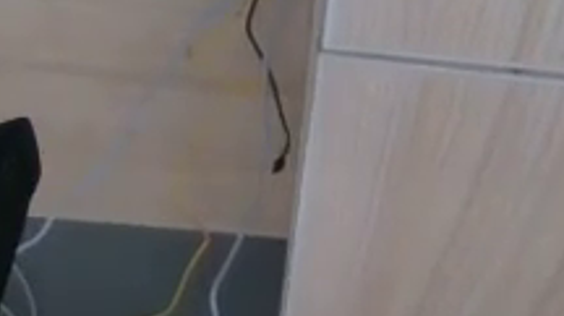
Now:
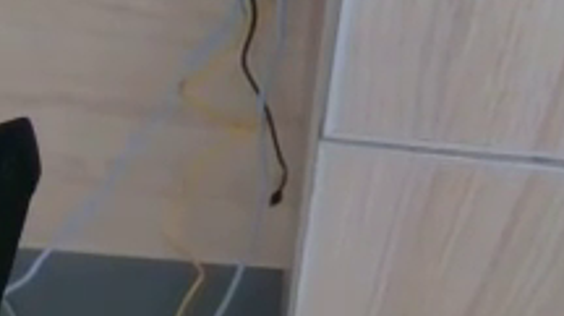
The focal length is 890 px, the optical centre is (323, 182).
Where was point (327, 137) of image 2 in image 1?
[324, 49]
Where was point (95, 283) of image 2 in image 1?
[102, 249]
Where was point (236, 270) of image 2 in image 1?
[237, 237]
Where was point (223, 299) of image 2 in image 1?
[224, 263]
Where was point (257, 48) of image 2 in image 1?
[261, 14]
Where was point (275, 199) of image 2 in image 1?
[278, 166]
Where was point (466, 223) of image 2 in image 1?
[452, 137]
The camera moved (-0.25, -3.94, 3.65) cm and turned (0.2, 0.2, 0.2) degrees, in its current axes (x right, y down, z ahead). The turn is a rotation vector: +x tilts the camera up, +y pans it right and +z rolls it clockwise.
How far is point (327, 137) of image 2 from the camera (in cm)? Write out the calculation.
Same point in image 1: (324, 49)
Lens distortion: small
Corrected for the turn = (324, 49) rotated by (-0.2, -0.2, -0.2) degrees = (320, 52)
Parallax in y = 52 - 137 = -85 px
Pixels from centre = 52 - 182 = -130 px
Depth = (focal length * move down - pixels from centre * move ahead) / parallax = (890 * (-3.94) - (-130) * 3.65) / (-85) = (-3506.6 - (-474.5)) / (-85) = -3032.1 / (-85) = 35.7 cm
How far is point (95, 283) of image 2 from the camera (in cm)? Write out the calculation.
Same point in image 1: (102, 249)
Lens distortion: small
Corrected for the turn = (102, 249) rotated by (-0.2, -0.2, -0.2) degrees = (99, 253)
Parallax in y = 253 - 283 = -30 px
Pixels from centre = 253 - 182 = 71 px
Depth = (focal length * move down - pixels from centre * move ahead) / parallax = (890 * (-3.94) - 71 * 3.65) / (-30) = (-3506.6 - 259.15) / (-30) = -3765.75 / (-30) = 125.5 cm
